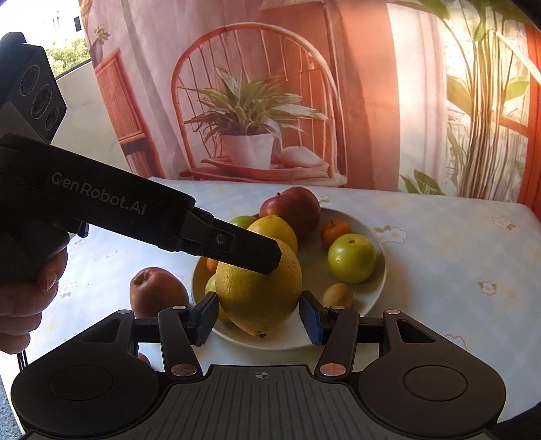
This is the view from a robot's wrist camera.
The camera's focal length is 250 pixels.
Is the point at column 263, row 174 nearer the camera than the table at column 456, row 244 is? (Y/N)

N.

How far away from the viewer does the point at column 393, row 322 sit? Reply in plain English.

77 mm, roughly.

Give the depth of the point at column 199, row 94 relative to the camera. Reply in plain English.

The depth is 503 mm.

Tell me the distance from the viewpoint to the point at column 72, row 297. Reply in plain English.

I'd estimate 304 mm.

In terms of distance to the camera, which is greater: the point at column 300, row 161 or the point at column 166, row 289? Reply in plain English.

The point at column 300, row 161 is further away.

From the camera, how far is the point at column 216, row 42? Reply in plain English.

Around 398 mm.

